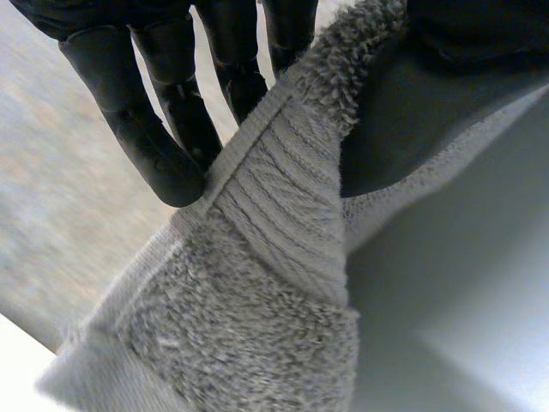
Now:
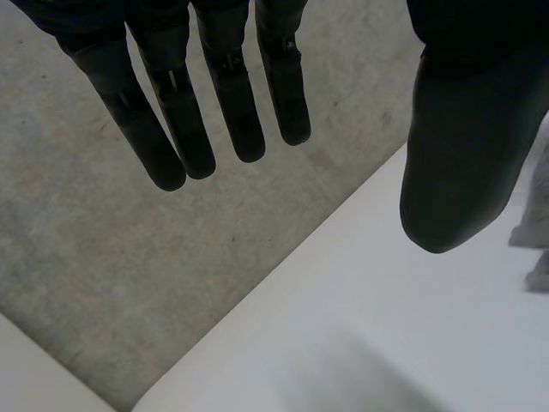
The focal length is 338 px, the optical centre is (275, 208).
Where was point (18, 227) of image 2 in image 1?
[6, 217]
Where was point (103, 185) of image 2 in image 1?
[93, 170]
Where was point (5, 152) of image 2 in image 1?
out of view
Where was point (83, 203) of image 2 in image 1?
[73, 190]
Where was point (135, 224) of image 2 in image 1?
[130, 209]
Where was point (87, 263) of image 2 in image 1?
[82, 253]
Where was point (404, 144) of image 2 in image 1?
hidden
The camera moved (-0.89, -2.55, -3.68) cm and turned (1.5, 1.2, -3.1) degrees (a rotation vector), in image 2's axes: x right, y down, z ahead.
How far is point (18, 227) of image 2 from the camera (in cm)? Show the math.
In image 1: (6, 217)
Lens distortion: small
With the camera's turn undone = (6, 217) rotated by (-1.5, -1.2, 3.1) degrees = (-6, 211)
Parallax in x = -6 - 18 = -24 px
Pixels from centre = -6 - 275 = -281 px
Depth = (focal length * move right - pixels from centre * move ahead) / parallax = (338 * (-0.89) - (-281) * (-3.68)) / (-24) = (-300.82 - 1034.08) / (-24) = -1334.9 / (-24) = 55.6 cm
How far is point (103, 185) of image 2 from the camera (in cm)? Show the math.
In image 1: (93, 170)
Lens distortion: small
With the camera's turn undone = (93, 170) rotated by (-1.5, -1.2, 3.1) degrees = (86, 168)
Parallax in x = 86 - 103 = -17 px
Pixels from centre = 86 - 275 = -189 px
Depth = (focal length * move right - pixels from centre * move ahead) / parallax = (338 * (-0.89) - (-189) * (-3.68)) / (-17) = (-300.82 - 695.52) / (-17) = -996.34 / (-17) = 58.6 cm
